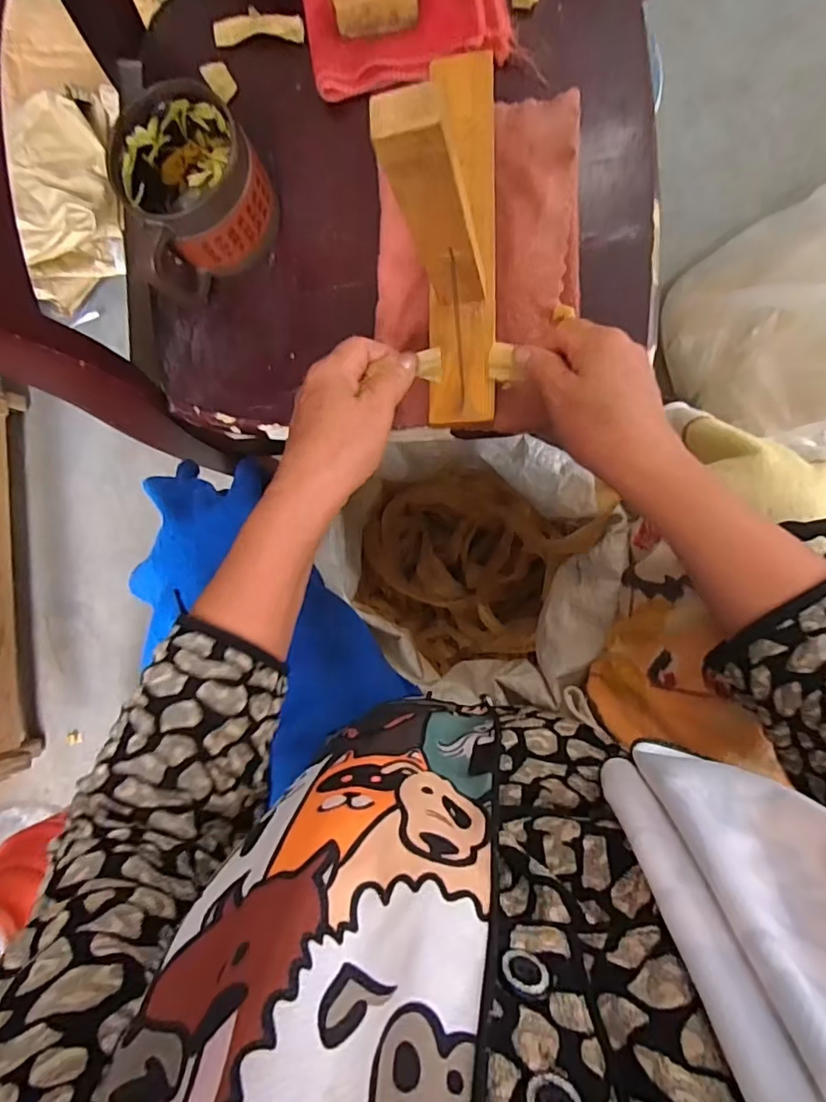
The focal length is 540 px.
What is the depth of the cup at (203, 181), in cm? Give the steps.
Edges: (138, 60), (190, 301)
Actual size: about 18.0 cm
Size in the image = sqrt((190 - 138)^2 + (301 - 60)^2) = 247 px
Distance = focal length * actual size / size in the image = 540 * 18.0 / 247 = 39.4 cm
